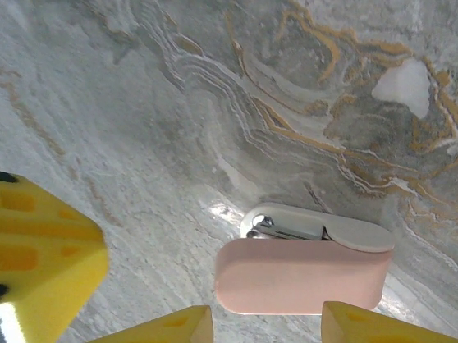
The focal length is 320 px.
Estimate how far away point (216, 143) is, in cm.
15.1
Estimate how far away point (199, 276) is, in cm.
17.7
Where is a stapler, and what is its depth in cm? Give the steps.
Location: (299, 275)
Opposite edges: (220, 250), (383, 284)
Apparent size = sqrt((383 - 220)**2 + (284 - 250)**2) = 167 px
True size ~ 6.0 cm
Depth = focal length * true size / apparent size = 320 * 6.0 / 167 = 11.5 cm
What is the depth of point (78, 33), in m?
0.161
